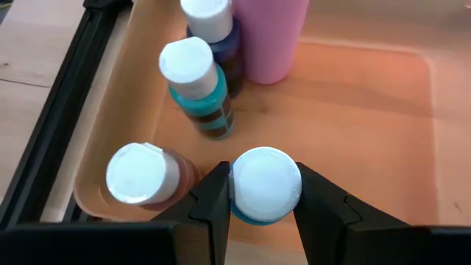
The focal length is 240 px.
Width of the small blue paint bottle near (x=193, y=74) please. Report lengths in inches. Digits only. 1.2
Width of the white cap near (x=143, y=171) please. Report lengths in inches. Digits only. 1.2
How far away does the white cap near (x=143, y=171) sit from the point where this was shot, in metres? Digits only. 0.102
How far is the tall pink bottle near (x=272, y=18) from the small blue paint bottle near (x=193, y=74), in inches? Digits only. 2.4
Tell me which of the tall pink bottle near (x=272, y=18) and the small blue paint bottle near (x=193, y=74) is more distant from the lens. tall pink bottle
